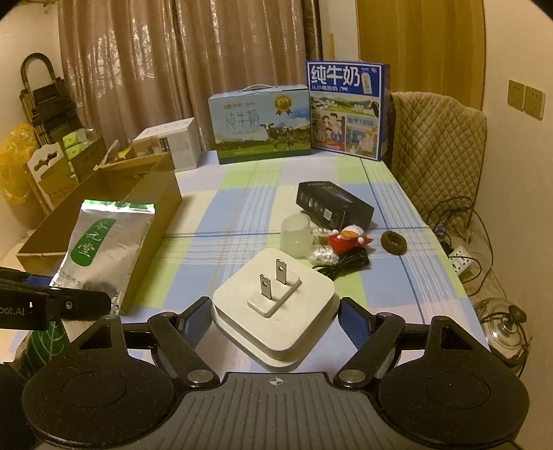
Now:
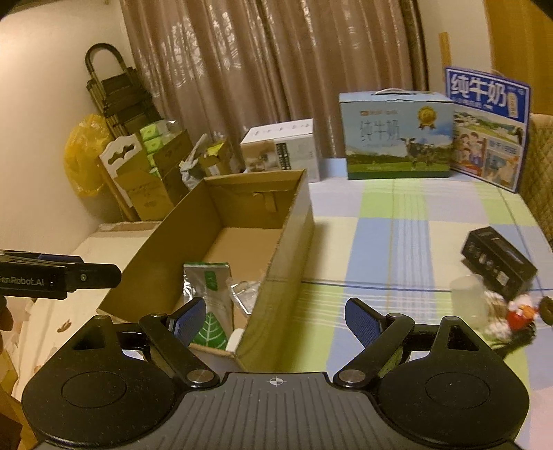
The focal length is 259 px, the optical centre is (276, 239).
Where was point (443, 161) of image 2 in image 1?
[303, 141]
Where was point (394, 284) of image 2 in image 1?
[234, 231]
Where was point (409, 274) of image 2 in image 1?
[248, 223]
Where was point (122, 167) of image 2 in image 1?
[45, 172]
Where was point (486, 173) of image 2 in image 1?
[348, 147]
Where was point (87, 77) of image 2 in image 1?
[21, 87]
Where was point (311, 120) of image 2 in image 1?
[192, 118]
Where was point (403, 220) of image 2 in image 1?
[255, 188]
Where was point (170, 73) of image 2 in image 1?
[93, 83]
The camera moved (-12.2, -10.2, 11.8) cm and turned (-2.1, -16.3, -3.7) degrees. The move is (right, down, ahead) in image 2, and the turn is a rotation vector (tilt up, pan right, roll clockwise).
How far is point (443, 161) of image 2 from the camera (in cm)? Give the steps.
In image 1: (303, 141)
Lens distortion: too large to triangulate
Estimated depth ≈ 51.6 cm
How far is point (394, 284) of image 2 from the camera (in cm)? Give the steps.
In image 1: (234, 231)
Lens distortion: too large to triangulate
Estimated depth ≈ 36.5 cm
